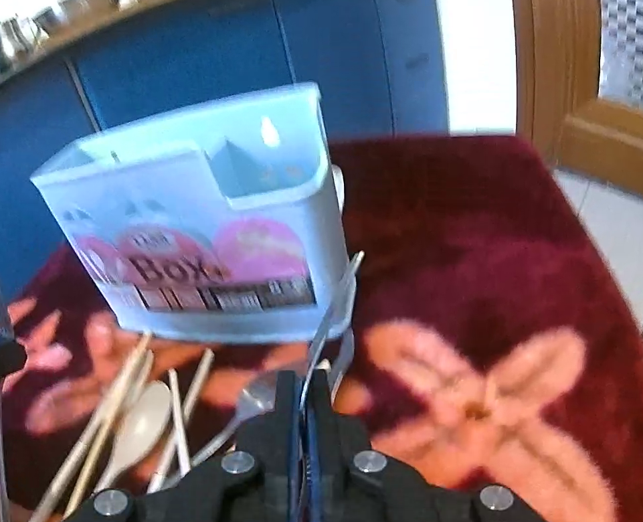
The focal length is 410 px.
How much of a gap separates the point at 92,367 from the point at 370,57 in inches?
44.23

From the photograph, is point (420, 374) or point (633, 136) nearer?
point (420, 374)

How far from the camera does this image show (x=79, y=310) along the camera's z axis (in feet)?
1.083

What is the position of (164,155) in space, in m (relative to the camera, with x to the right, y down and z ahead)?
(-0.078, -0.053, 0.191)

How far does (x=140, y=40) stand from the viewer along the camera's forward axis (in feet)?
2.056

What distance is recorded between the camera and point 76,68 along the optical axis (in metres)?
0.561

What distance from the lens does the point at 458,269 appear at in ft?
0.952

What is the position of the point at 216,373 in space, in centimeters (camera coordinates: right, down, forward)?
(-6.7, 7.2, 24.9)

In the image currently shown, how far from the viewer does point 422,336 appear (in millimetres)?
249

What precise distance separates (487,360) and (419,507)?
0.593 feet

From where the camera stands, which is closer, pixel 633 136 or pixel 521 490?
pixel 521 490

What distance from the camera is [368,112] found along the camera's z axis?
1188 mm

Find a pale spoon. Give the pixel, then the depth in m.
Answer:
[140,423], 0.213 m

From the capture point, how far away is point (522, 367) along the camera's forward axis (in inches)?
8.50

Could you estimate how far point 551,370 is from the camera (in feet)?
0.687

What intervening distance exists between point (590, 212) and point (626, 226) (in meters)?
0.140

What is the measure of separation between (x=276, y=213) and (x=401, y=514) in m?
0.167

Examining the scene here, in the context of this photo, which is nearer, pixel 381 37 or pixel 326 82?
pixel 326 82
